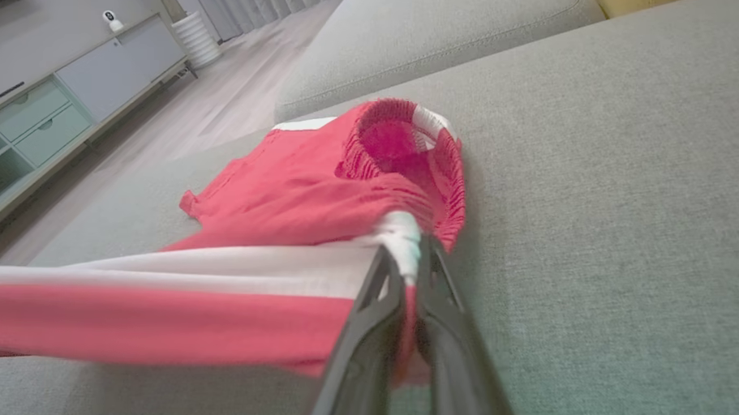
Question: i need the depth for the spot at pixel x=704, y=261
[m] Digits only.
Answer: 0.151

Question: how far away is the spot at pixel x=352, y=67 from the spot at pixel x=120, y=160
[m] Digits only.
Answer: 2.027

Question: Is the spot at pixel x=120, y=160 nearer to the camera than the spot at pixel x=584, y=377, or the other way round?
Answer: spot at pixel x=584, y=377

Question: Distance between the spot at pixel x=704, y=261 and the spot at pixel x=31, y=118 please
[m] Digits only.
Answer: 2.621

